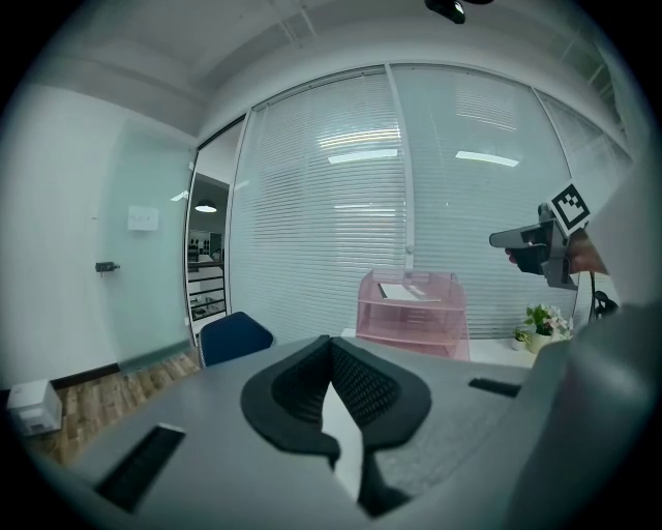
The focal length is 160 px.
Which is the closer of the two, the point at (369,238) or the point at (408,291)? The point at (408,291).
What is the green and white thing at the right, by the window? A potted plant
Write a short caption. A gripper's wide-angle view of an office room with a glass wall and blinds.
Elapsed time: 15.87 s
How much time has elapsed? The elapsed time is 15.87 s.
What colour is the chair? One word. Blue
